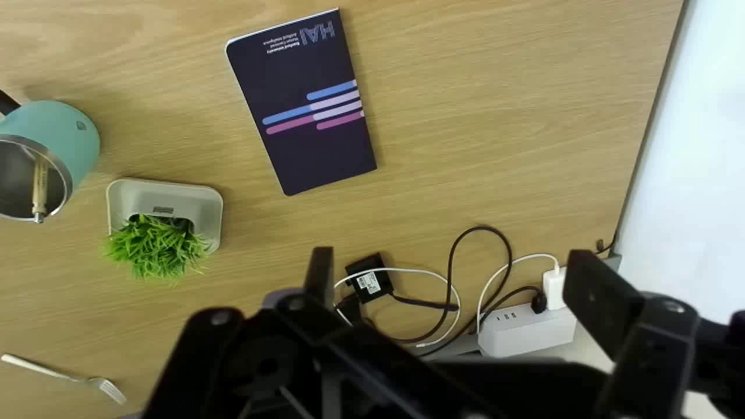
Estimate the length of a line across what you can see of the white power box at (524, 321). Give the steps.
Real span ≈ 9.7 cm
Opposite edges: (521, 304), (531, 351)
Apparent span = √((531 - 521)² + (351 - 304)²) = 48 px
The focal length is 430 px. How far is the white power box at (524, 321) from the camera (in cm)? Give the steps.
Distance from the camera = focal length × real span / apparent span = 430 × 9.7 / 48 = 86.9 cm
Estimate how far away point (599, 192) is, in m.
0.719
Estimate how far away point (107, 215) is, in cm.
56.3
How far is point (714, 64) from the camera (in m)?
0.581
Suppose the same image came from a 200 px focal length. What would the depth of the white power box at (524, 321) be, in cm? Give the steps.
Distance from the camera = focal length × real span / apparent span = 200 × 9.7 / 48 = 40.4 cm
